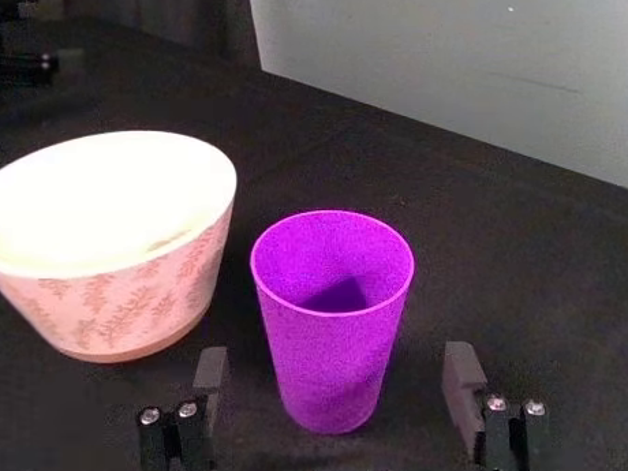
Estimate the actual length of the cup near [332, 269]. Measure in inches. In real life, the cup near [332, 269] is about 3.8 inches long.
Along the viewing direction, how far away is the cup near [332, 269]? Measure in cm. In camera coordinates, the cup near [332, 269] has a depth of 25.4 centimeters.
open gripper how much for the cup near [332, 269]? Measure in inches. In reality, the cup near [332, 269] is 2.2 inches wide.
